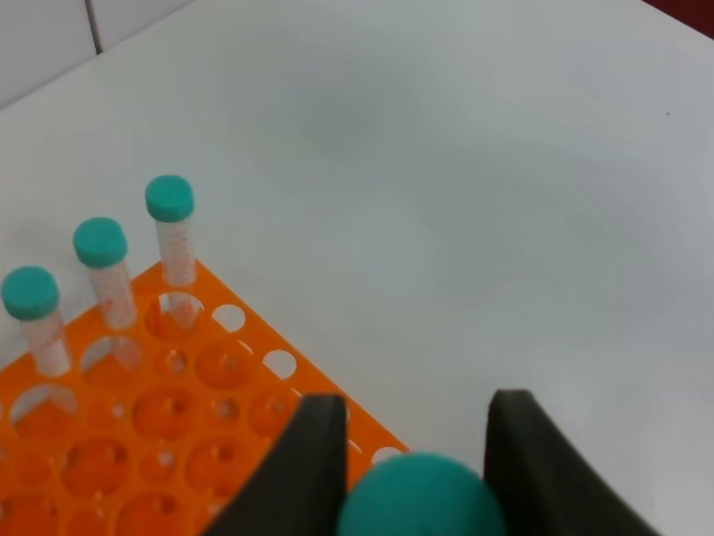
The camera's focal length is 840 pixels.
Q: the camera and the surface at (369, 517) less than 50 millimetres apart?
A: no
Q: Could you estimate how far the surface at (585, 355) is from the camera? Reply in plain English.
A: From the viewpoint of this photo, the surface at (585, 355) is 464 millimetres away.
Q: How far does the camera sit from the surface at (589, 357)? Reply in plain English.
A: The z-distance from the camera to the surface at (589, 357) is 464 millimetres.
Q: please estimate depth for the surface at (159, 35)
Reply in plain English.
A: From the viewpoint of this photo, the surface at (159, 35) is 568 millimetres away.
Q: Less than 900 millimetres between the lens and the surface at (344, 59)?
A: yes
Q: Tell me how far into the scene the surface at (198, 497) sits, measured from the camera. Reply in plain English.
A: The surface at (198, 497) lies at roughly 374 millimetres from the camera.
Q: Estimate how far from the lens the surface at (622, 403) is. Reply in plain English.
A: Relative to the camera, the surface at (622, 403) sits at a depth of 449 millimetres.
